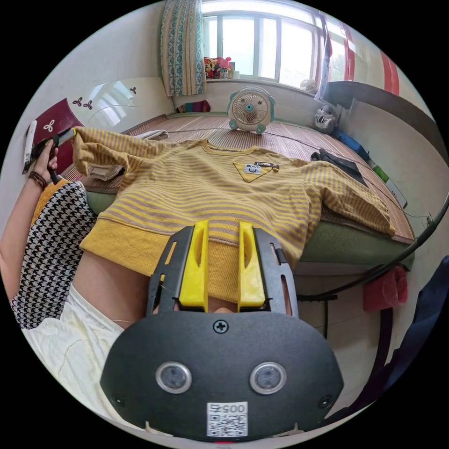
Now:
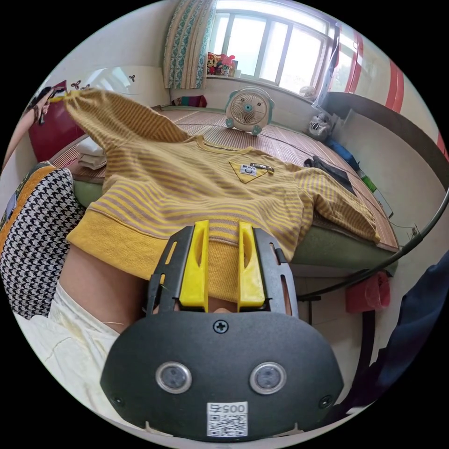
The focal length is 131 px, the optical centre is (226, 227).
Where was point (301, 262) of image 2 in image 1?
[312, 260]
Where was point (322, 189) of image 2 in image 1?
[329, 182]
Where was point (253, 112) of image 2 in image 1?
[255, 112]
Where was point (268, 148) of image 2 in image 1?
[273, 146]
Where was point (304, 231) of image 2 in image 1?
[312, 227]
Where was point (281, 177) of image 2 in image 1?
[286, 174]
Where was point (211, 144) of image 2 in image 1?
[216, 147]
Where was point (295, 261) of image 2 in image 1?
[305, 259]
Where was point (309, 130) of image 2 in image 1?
[315, 123]
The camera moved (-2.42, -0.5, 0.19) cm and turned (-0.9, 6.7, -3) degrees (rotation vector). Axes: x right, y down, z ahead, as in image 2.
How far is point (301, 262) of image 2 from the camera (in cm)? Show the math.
Same point in image 1: (312, 260)
Lens distortion: too large to triangulate
Estimated depth ≈ 37.4 cm
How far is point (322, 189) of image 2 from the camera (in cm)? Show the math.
Same point in image 1: (329, 182)
Lens distortion: too large to triangulate
Estimated depth ≈ 34.0 cm
